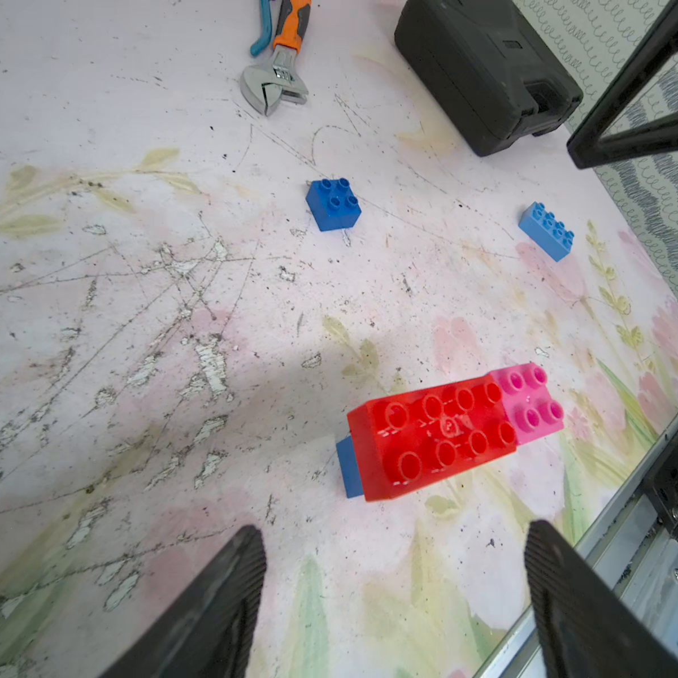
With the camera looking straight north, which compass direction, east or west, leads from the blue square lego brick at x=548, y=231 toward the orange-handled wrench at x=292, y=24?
west
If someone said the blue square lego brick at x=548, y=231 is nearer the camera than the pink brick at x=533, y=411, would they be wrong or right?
wrong
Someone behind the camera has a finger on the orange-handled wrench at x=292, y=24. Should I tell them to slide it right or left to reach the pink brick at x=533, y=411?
right
